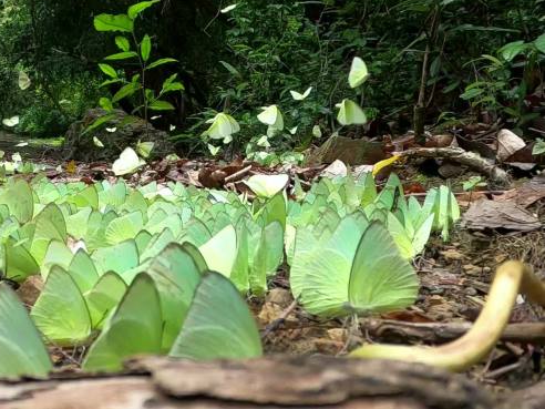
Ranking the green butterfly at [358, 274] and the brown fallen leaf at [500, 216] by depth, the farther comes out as the brown fallen leaf.
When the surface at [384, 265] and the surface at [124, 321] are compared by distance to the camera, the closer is the surface at [124, 321].
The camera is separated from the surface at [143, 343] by 0.374 m.
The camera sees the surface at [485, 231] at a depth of 0.650 m.
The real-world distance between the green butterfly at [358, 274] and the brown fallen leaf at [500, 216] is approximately 0.274 m.
